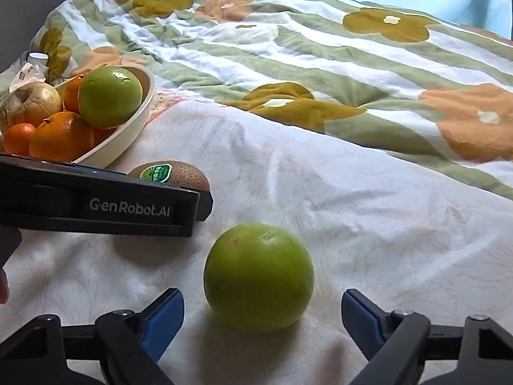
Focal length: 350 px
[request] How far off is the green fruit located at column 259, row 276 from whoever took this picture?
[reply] 14.4 cm from the camera.
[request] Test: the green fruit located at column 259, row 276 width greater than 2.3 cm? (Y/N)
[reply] Y
